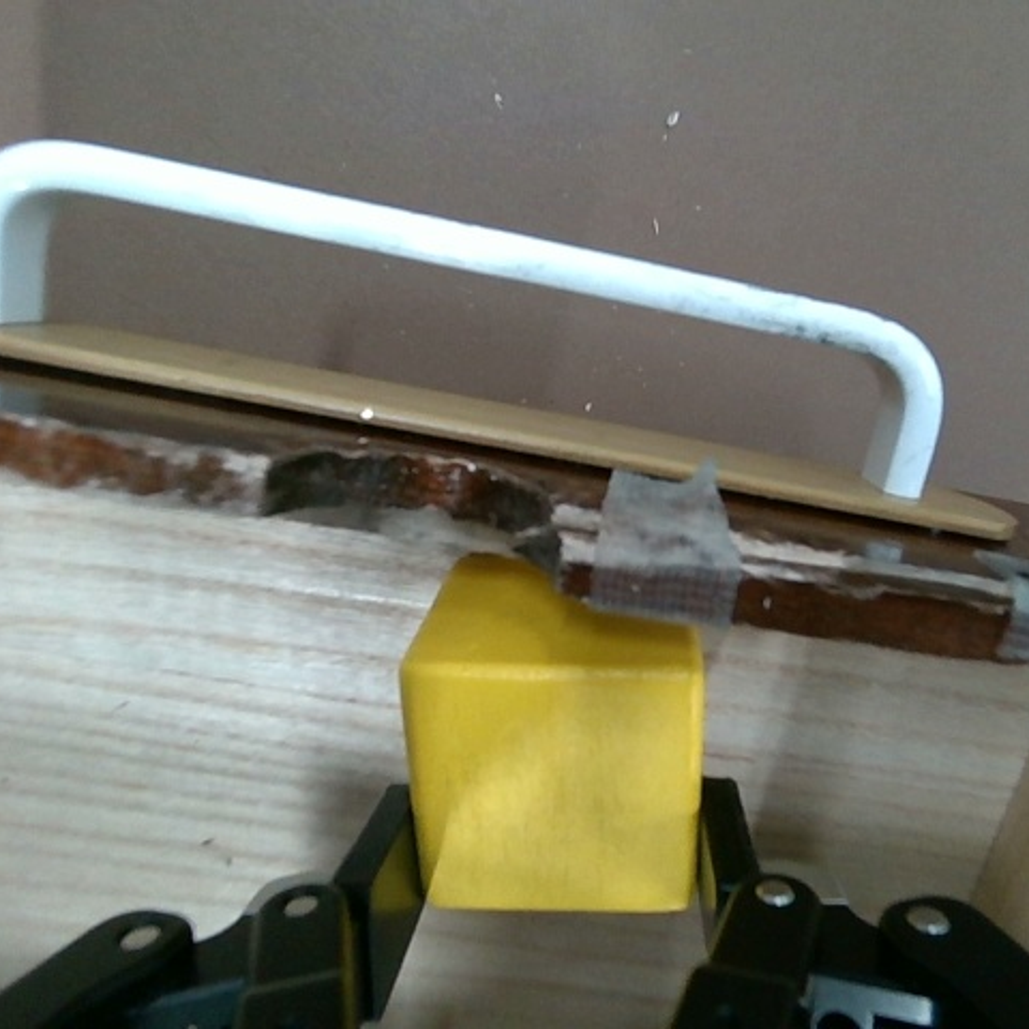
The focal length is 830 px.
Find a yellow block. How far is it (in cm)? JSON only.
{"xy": [554, 712], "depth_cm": 13.1}
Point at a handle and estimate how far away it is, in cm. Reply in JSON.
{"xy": [5, 204], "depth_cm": 12.8}
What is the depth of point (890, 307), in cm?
28.7
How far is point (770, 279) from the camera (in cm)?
28.2
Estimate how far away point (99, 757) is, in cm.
19.2
